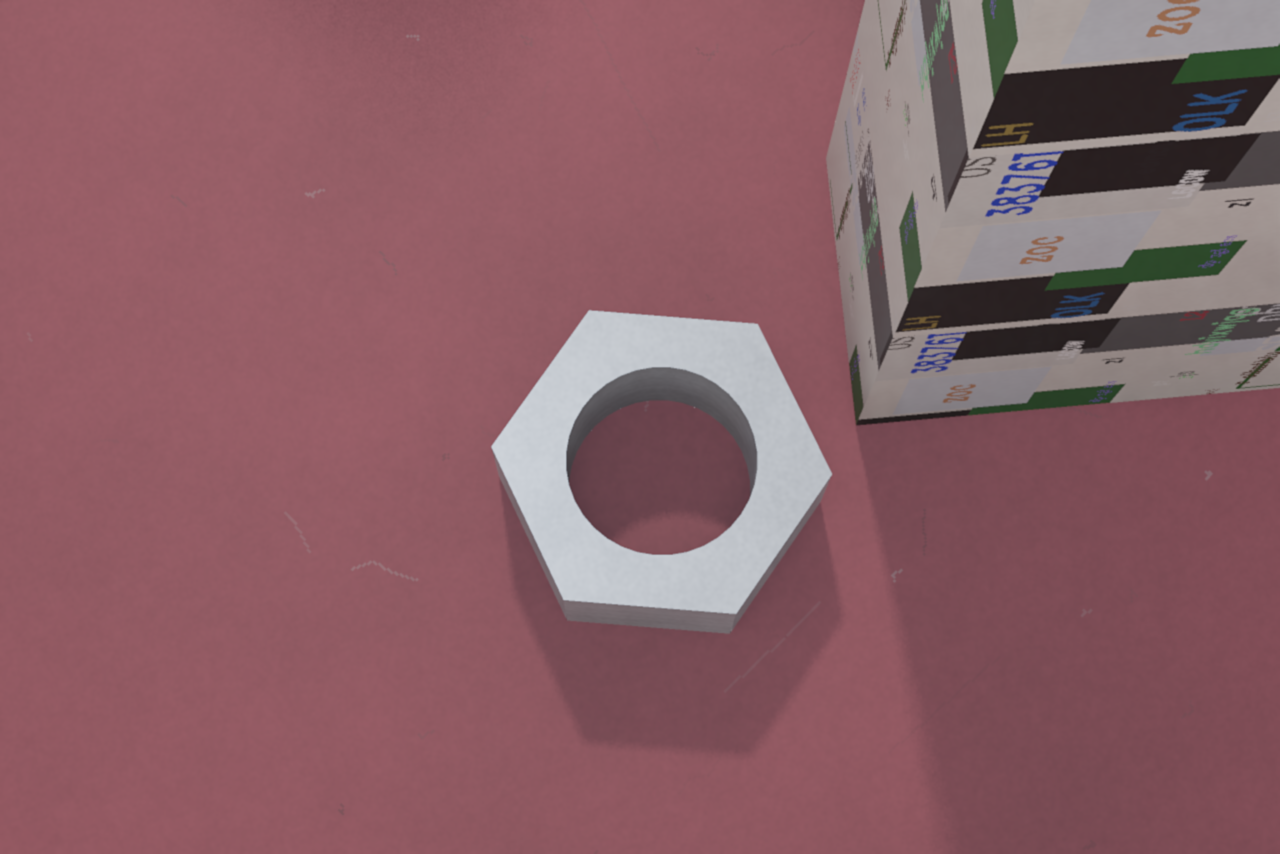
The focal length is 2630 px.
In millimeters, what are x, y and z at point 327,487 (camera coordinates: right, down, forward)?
(-43, 8, 362)

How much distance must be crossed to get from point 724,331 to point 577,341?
0.063 feet

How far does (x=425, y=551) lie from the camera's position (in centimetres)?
36.0

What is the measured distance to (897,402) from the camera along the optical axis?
35.1cm

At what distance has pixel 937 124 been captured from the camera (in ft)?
0.86

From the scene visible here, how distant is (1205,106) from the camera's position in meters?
0.24

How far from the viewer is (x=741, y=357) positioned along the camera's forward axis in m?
0.34

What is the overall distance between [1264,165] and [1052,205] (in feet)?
0.07

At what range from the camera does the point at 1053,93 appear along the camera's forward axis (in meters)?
0.23

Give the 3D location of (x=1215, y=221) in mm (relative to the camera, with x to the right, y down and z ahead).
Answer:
(60, -21, 275)

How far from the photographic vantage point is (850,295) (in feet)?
1.17

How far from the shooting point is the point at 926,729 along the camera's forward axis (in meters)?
0.36

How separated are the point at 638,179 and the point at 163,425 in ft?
0.24

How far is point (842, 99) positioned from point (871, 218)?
26 mm

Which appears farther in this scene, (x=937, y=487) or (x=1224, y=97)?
(x=937, y=487)

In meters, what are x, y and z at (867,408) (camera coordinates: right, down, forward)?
(0.030, -0.002, 0.353)

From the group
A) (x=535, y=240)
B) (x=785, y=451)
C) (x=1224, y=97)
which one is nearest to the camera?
(x=1224, y=97)

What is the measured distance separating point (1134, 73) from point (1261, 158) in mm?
34

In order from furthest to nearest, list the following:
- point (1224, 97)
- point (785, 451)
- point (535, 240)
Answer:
1. point (535, 240)
2. point (785, 451)
3. point (1224, 97)

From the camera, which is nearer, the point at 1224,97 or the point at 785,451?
the point at 1224,97

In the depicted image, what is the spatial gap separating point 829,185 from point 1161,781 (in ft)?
0.31

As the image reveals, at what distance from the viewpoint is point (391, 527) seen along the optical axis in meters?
0.36
